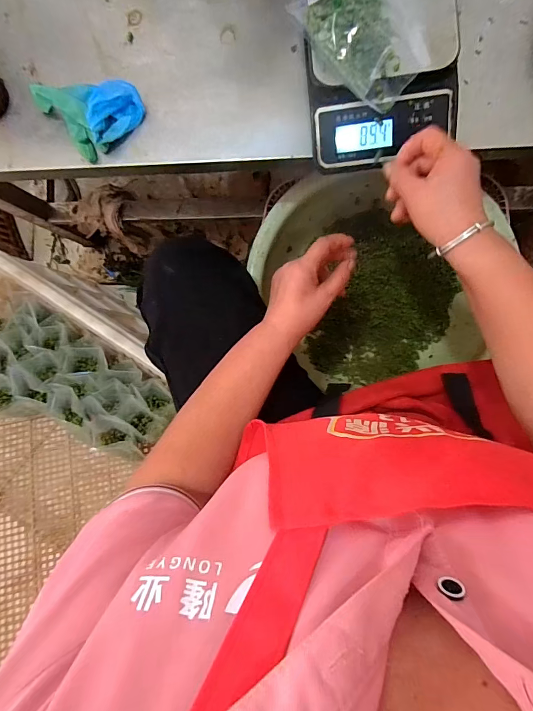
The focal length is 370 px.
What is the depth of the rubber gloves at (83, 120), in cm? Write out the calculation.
Endpoints: (37, 106), (144, 106)
Real size ≈ 12.9 cm
Apparent size = 144 − 37 = 107 px
Depth = focal length × real size / apparent size = 370 × 12.9 / 107 = 44.6 cm
